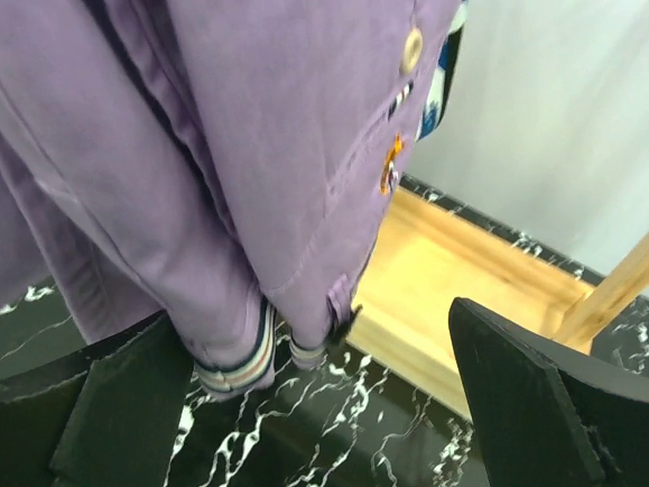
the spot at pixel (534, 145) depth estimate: 61 cm
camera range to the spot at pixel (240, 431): 38 cm
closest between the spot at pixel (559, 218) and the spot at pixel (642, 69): The spot at pixel (642, 69)
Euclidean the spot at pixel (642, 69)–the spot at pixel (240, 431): 59 cm
